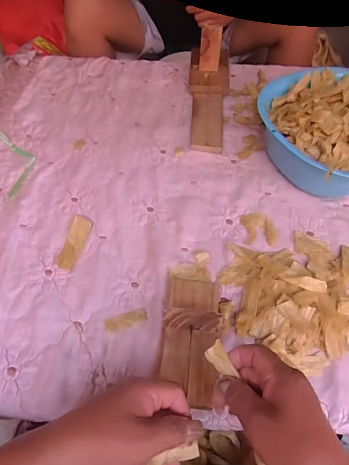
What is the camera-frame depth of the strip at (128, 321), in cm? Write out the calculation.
Edge pixels: (104, 327), (146, 314)
True span parallel to the image plane ≈ 6.2 cm
Span in the image = √((146 − 104)² + (327 − 314)²) = 44 px
Focal length ≈ 360 px
Depth = focal length × true span ÷ span in the image = 360 × 6.2 ÷ 44 = 50.7 cm
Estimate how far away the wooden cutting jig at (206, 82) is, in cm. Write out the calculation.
Edge pixels: (209, 25), (209, 152)
True span parallel to the image plane ≈ 25.7 cm
Span in the image = 152 − 25 = 127 px
Depth = focal length × true span ÷ span in the image = 360 × 25.7 ÷ 127 = 72.9 cm
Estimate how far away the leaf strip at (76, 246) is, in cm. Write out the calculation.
Edge pixels: (85, 217), (63, 270)
True span parallel to the image plane ≈ 9.0 cm
Span in the image = √((85 − 63)² + (270 − 217)²) = 57 px
Depth = focal length × true span ÷ span in the image = 360 × 9.0 ÷ 57 = 56.8 cm
